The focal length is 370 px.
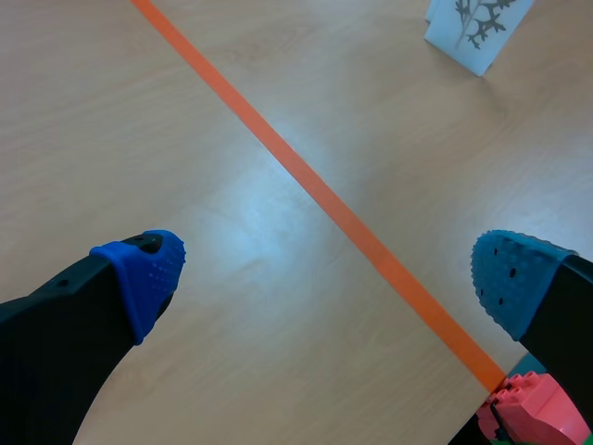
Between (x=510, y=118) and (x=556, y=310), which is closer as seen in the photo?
(x=556, y=310)

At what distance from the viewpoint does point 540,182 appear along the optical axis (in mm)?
345

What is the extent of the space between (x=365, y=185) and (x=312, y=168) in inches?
1.97

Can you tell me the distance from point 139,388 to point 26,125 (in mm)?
259

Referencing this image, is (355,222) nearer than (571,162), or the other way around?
(355,222)

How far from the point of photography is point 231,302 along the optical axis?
0.890 ft

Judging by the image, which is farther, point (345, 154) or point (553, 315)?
point (345, 154)

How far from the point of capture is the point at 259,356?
0.841 ft

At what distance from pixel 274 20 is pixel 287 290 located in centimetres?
31.9

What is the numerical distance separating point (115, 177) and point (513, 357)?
0.350m

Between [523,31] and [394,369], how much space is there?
447 mm

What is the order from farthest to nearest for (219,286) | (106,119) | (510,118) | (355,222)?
(510,118) → (106,119) → (355,222) → (219,286)

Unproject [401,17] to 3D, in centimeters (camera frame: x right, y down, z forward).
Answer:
(12.4, -25.9, 43.9)

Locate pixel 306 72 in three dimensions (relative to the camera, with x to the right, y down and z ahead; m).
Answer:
(0.007, -0.166, 0.384)

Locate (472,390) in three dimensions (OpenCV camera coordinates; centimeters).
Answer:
(12.3, 11.5, 25.7)

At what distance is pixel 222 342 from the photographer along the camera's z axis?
258 millimetres

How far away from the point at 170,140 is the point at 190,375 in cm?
20.4

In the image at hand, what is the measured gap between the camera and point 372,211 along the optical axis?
0.316 m

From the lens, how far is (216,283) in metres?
0.277

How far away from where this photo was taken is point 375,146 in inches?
13.67

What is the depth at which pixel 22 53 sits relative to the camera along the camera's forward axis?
1.194 feet

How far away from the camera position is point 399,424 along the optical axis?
0.244 metres

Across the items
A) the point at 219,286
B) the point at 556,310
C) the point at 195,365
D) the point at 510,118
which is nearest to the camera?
the point at 556,310
